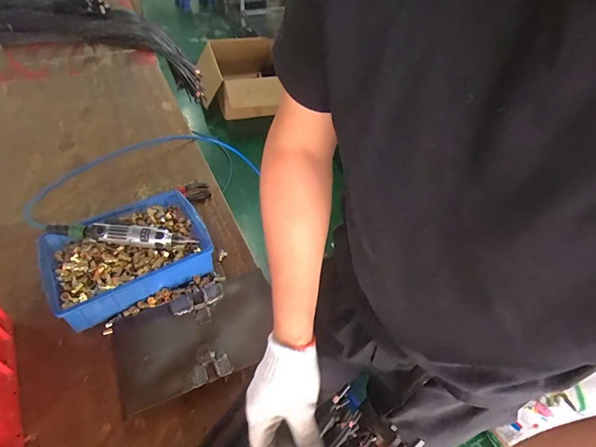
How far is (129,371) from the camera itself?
0.575 meters

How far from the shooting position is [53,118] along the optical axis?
1.087 m

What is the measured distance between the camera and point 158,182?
90.7 cm

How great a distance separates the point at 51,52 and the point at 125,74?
0.471 meters

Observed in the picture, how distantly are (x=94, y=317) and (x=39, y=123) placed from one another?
32.21 inches

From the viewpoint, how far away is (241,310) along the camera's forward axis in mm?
653

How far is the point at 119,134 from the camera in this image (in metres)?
1.065

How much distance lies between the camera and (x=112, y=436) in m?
0.506

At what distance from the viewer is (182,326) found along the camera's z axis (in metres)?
0.631

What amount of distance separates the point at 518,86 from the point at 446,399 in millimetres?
452

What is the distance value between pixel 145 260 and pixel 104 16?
154.1cm

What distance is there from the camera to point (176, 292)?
680 millimetres

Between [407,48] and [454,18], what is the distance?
1.34 inches

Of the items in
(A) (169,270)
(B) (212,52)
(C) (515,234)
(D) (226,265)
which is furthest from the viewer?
(B) (212,52)

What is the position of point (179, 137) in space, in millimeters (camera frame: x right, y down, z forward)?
(-359, -257, 1036)

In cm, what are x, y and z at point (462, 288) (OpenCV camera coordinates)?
(13.1, 5.3, 29.6)

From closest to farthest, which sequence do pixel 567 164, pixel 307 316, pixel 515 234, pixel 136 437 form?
pixel 567 164
pixel 515 234
pixel 307 316
pixel 136 437

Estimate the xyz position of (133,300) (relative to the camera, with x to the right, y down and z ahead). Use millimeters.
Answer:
(-310, 143, 636)

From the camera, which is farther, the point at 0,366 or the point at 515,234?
the point at 0,366

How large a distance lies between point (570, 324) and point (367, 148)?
0.188 m

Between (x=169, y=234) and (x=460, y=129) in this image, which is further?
(x=169, y=234)

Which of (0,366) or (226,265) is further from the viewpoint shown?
(226,265)

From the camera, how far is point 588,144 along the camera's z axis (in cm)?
19.3
